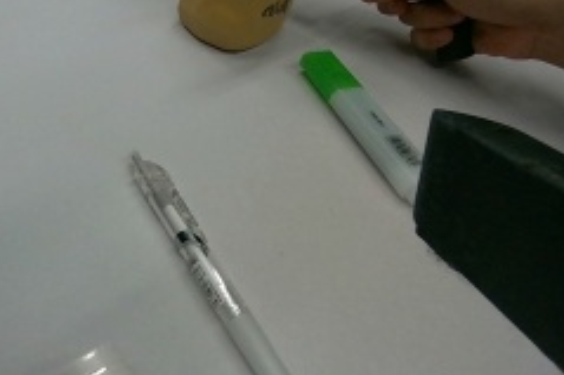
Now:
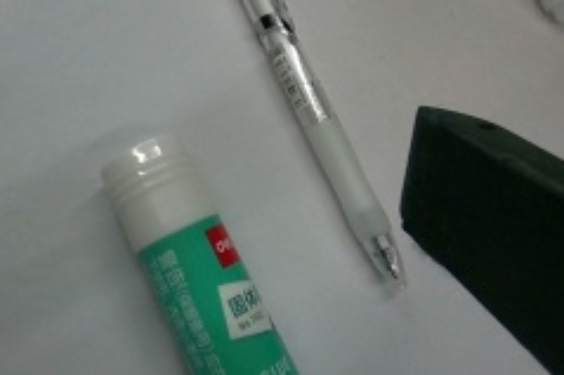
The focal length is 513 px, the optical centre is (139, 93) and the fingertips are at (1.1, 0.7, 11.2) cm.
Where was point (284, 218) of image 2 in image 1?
out of view
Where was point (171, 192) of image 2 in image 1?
out of view
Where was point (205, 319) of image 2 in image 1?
out of view
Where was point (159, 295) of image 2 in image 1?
out of view
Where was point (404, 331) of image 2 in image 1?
out of view
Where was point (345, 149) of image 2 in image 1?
[259, 338]
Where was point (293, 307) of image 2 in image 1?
out of view
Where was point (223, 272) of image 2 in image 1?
out of view
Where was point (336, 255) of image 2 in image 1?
out of view
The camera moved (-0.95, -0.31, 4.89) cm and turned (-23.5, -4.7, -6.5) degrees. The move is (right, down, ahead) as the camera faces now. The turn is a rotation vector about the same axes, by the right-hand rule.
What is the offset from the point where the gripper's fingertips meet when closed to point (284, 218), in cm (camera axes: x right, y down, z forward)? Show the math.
Same point in image 1: out of view, so can't triangulate
Depth ≈ 15.9 cm
Right of the camera = (x - centre x) · depth / focal length = (284 - 139) · 15.9 / 513 = 4.5 cm
Down from the camera = (y - centre y) · depth / focal length = (218 - 93) · 15.9 / 513 = 3.9 cm
From the fingertips = (right, down, depth) - fingertips = (4.5, 3.9, 15.9) - (1.1, 0.7, 11.2) = (3.4, 3.2, 4.7) cm
Between the fingers? no
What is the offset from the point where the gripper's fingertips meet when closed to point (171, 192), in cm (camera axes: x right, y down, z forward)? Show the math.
Same point in image 1: out of view, so can't triangulate
Depth ≈ 13.3 cm
Right of the camera = (x - centre x) · depth / focal length = (171 - 139) · 13.3 / 513 = 0.8 cm
Down from the camera = (y - centre y) · depth / focal length = (192 - 93) · 13.3 / 513 = 2.6 cm
From the fingertips = (right, down, depth) - fingertips = (0.8, 2.6, 13.3) - (1.1, 0.7, 11.2) = (-0.3, 1.9, 2.1) cm
Between the fingers? no
